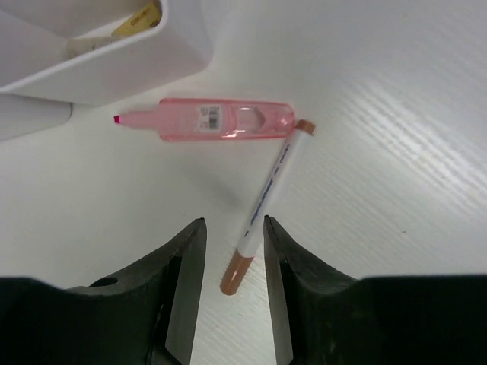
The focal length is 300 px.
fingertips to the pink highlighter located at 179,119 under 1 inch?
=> No.
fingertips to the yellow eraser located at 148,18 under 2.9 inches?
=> No.
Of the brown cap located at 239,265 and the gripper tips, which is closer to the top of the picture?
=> The gripper tips.
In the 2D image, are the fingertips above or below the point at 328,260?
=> Above.
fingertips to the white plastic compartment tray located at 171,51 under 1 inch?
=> No.
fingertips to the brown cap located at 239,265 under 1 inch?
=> No.
